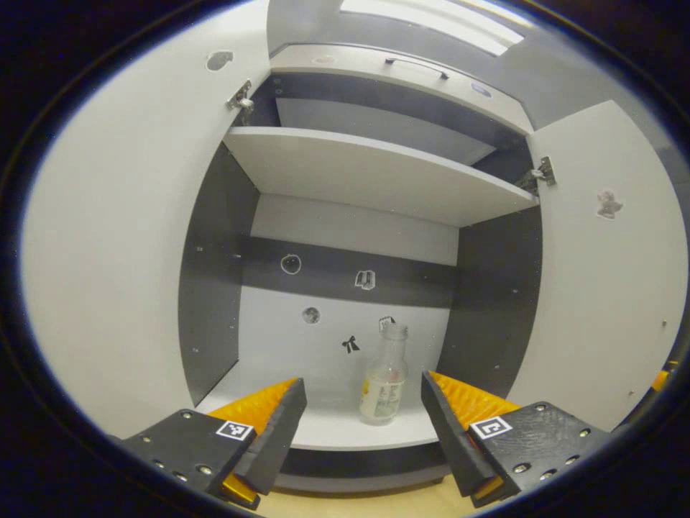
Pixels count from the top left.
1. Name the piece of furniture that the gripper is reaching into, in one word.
Cabinet
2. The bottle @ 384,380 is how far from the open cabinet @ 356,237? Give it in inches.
13.7
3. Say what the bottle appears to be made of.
It appears to be made of clear glass or clear plastic.
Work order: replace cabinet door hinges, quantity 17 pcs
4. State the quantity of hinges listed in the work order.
17 pcs
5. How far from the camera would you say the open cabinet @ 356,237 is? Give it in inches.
20.5
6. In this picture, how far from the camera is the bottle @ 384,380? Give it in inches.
11.5
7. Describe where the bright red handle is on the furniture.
The handle is dark rather than bright red, and it is on the pale front panel at the top.
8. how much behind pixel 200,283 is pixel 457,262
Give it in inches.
10.6
